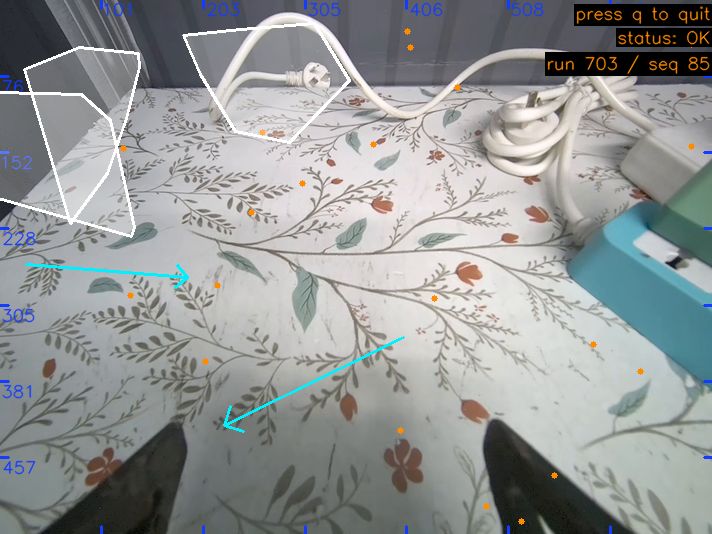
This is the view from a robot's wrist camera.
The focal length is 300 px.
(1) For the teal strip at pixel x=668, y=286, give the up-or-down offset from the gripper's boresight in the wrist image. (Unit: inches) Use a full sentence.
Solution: Measured in the wrist cam image, the teal strip at pixel x=668, y=286's vertical distance from the end effector's aim line is 0.7 inches up.
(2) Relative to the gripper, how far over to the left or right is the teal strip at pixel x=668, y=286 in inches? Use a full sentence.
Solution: For the fingers to line up with the teal strip at pixel x=668, y=286, the hand should shift 6.1 inches right.
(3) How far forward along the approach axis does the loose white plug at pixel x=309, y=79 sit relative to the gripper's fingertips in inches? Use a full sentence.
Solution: Moving straight along its axis, the tool tip reaches the level of the loose white plug at pixel x=309, y=79 after 13.1 inches.
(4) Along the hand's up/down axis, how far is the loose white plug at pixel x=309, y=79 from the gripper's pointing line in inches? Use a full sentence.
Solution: According to the wrist camera, the loose white plug at pixel x=309, y=79 sits relative to the claw's center line at 4.4 inches up.
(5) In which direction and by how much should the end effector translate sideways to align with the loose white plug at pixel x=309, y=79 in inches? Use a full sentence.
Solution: Measured sideways from the fingers, the position of the loose white plug at pixel x=309, y=79 is 0.9 inches left.
